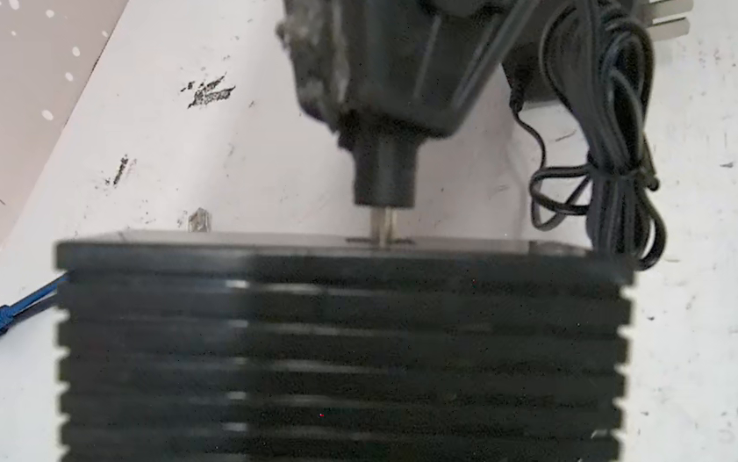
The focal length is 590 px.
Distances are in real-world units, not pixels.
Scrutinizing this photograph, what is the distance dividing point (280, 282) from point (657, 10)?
243 mm

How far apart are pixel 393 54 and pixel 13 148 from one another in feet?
2.006

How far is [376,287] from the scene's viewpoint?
0.066 meters

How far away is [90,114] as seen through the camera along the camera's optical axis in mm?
539

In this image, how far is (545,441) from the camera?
0.224ft

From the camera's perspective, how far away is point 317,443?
6.6cm

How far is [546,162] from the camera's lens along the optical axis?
24.5 cm

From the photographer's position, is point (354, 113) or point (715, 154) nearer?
point (354, 113)

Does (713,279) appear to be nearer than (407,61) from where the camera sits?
No

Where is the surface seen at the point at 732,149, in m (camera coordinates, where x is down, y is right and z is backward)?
(-0.024, 0.120, -0.209)

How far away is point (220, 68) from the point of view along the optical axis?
443 mm

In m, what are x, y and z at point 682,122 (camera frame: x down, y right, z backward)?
(-0.035, 0.111, -0.223)

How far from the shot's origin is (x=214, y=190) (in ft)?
1.196

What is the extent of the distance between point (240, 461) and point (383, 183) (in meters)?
0.035

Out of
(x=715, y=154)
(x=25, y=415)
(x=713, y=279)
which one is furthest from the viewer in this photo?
(x=25, y=415)

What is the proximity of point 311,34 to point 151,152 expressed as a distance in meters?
0.396

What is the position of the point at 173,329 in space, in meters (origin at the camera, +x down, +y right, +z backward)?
(0.010, -0.022, -0.065)

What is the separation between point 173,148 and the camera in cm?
42.1

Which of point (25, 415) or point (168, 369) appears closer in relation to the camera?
point (168, 369)

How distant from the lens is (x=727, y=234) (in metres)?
0.194

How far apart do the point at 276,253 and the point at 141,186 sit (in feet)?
1.263

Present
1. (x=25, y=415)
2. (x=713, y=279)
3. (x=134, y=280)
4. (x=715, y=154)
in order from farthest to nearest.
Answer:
(x=25, y=415) → (x=715, y=154) → (x=713, y=279) → (x=134, y=280)

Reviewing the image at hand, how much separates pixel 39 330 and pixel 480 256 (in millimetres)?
413
